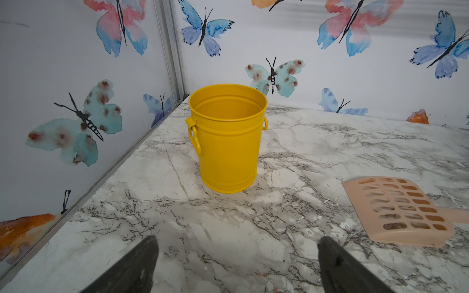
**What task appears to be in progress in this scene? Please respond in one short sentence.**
The robot appears to be preparing to manipulate objects on the marble-patterned surface.

**How wide does the yellow bucket near (227, 137) measure?**
8.7 centimetres

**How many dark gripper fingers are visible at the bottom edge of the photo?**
Two gripper fingers.

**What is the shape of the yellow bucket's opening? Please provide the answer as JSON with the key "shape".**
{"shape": "round"}

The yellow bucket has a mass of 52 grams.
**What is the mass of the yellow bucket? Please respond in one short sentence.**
The yellow bucket has a mass of 52 grams.

**Measure longest side of the yellow bucket near (227, 137).**
14.7 centimetres

